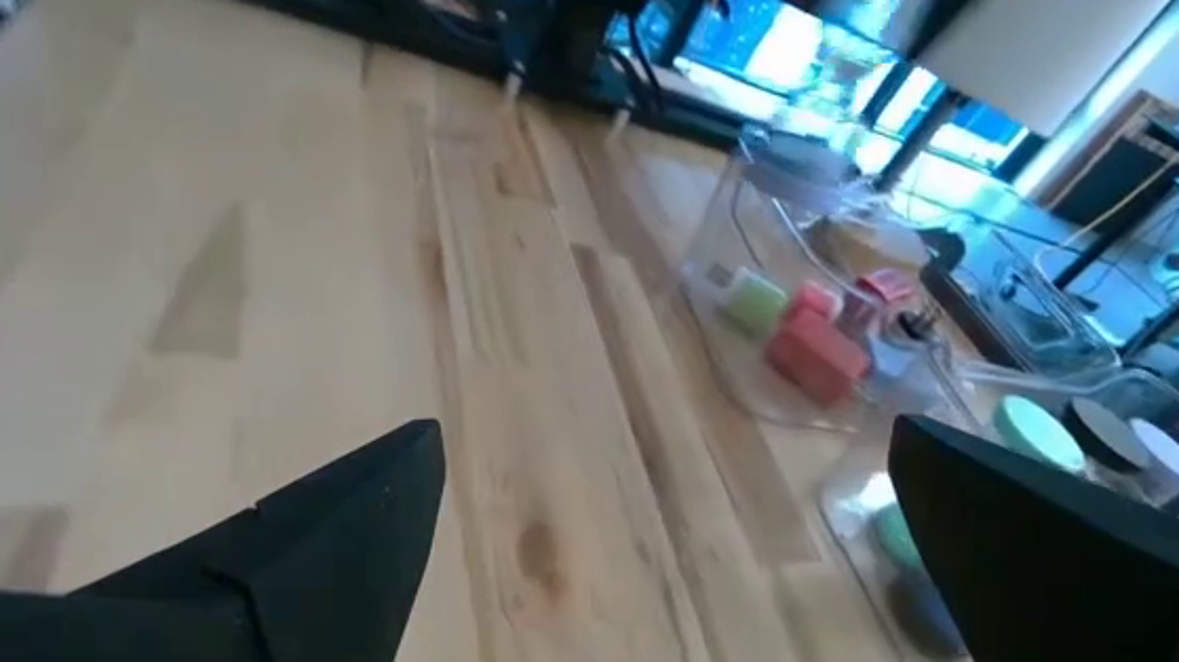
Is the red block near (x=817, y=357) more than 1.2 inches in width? yes
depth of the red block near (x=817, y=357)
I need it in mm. ~434 millimeters
